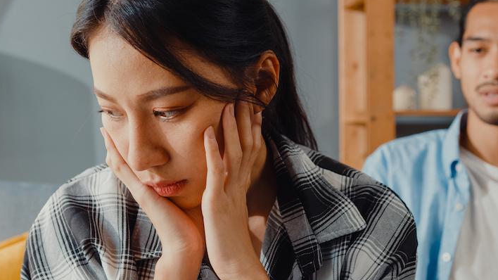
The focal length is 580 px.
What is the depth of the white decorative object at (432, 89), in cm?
276.2
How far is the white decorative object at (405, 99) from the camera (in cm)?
271.7
